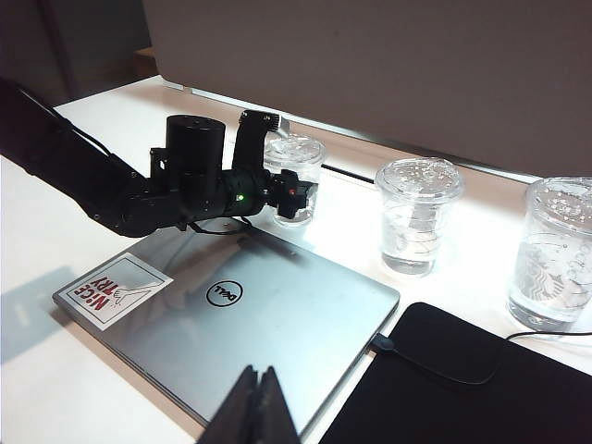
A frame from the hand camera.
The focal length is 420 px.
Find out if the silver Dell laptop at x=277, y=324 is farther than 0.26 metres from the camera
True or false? true
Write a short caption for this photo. Black robot arm reaching for a clear cup
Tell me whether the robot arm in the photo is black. Yes, the robot arm is black.
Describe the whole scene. A black robot arm reaches over a closed silver laptop on a white table, with its gripper at one of three clear plastic cups standing in a row. The laptop has a Dell logo and a sticker reading "Nice try" on its lid. A flat black object with a cable lying across it sits beside the laptop.
